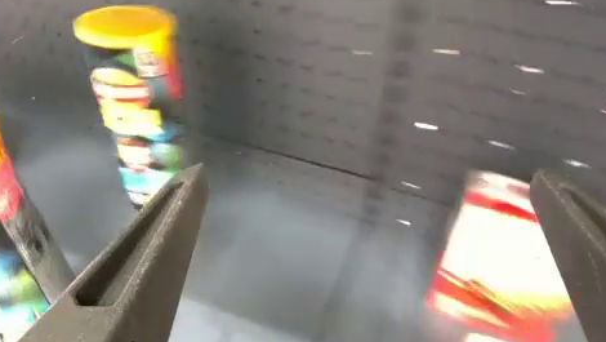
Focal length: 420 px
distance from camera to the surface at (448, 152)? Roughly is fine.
roughly 39cm
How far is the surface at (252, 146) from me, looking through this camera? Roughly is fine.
roughly 48cm
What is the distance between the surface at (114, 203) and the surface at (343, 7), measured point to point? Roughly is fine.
roughly 35cm
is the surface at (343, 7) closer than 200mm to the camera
no
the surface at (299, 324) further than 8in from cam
yes
